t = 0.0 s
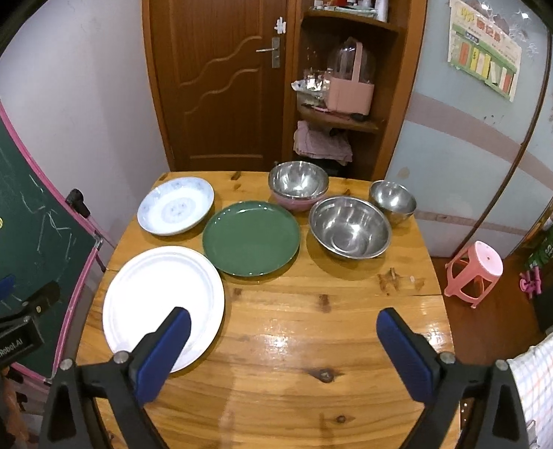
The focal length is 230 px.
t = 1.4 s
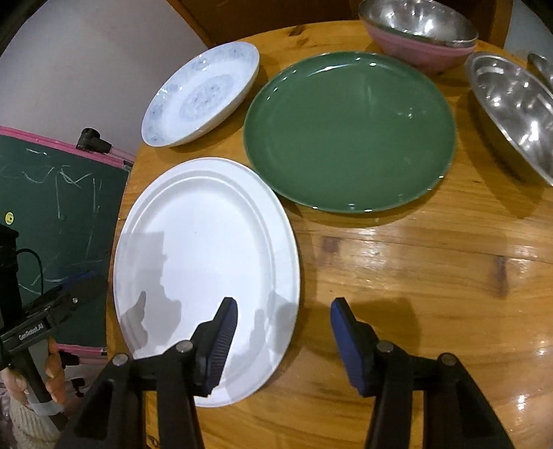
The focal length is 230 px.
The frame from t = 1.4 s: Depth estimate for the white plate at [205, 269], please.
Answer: 186 mm
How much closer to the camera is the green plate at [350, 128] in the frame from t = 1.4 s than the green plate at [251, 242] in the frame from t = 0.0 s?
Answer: 236 mm
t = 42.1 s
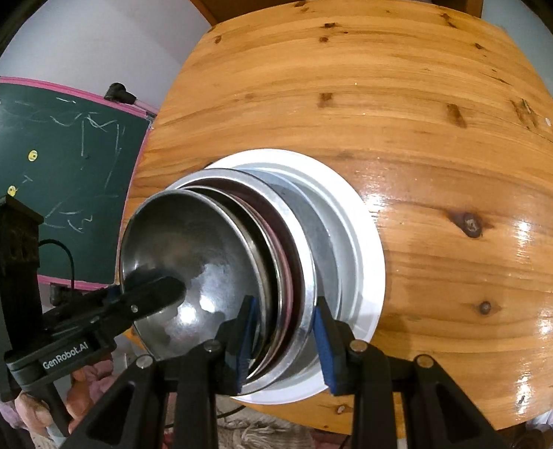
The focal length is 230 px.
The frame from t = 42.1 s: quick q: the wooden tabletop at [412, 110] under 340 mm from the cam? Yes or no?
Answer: yes
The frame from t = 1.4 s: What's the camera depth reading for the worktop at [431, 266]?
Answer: 128 mm
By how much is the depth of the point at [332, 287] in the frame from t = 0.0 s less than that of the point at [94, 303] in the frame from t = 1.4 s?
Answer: 56 mm
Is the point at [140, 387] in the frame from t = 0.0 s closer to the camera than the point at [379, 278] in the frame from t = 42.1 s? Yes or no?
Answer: yes
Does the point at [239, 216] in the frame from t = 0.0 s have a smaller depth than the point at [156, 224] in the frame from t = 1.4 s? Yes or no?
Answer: no
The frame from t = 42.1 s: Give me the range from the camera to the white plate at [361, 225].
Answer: 152 mm
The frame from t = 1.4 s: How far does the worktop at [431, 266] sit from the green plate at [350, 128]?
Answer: 123 mm
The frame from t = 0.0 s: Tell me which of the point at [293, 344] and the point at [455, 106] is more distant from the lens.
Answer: the point at [455, 106]
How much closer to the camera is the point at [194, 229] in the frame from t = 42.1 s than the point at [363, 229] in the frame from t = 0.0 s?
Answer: 285 mm
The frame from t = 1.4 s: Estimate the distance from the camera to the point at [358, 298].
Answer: 142 mm
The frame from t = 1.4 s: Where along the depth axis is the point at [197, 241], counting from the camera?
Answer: 196 mm
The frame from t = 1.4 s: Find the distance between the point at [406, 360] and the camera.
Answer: 57 mm
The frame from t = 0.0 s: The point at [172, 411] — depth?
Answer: 205 mm
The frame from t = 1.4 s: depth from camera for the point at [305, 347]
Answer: 144 mm
